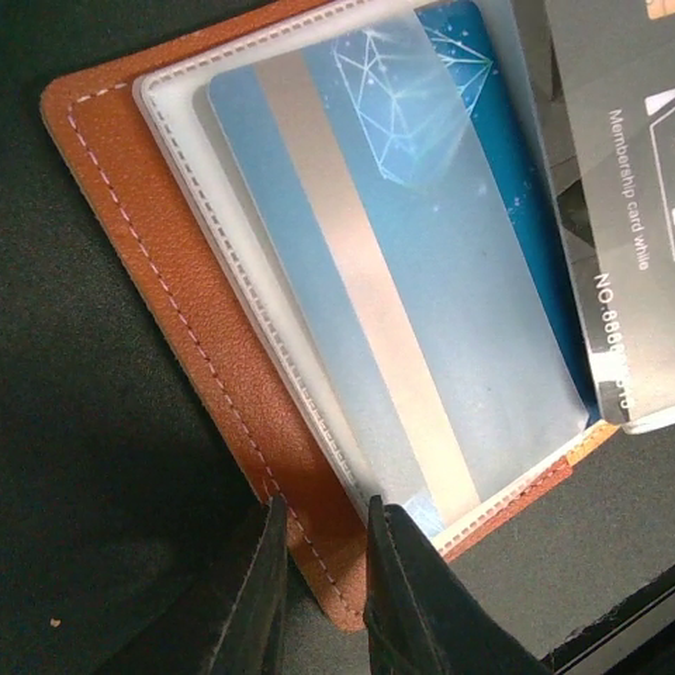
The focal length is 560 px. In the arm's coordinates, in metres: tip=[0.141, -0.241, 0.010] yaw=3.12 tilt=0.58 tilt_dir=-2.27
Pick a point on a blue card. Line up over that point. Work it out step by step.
Blue card: pixel (436, 281)
Where the gripper would land: (321, 527)
Gap right in the picture: about 0.020 m
Gap up in the picture: about 0.044 m
Picture right, in the arm's axes = (cos(yaw), sin(yaw)) = (cos(3.12), sin(3.12)) = (-1.000, 0.022)
Picture up, in the arm's axes = (-sin(yaw), cos(yaw)) = (-0.022, -1.000)
Move = gap right * picture right + gap up * picture up = 0.020 * (-1.000, 0.022) + 0.044 * (-0.022, -1.000) = (-0.021, -0.044) m
New position = tip + move = (0.141, -0.241) + (-0.021, -0.044) = (0.120, -0.285) m
Distance to move = sqrt((-0.021)^2 + (-0.044)^2) = 0.049 m
Lined up to begin with (within 0.02 m)? 0.049 >= 0.02, so no
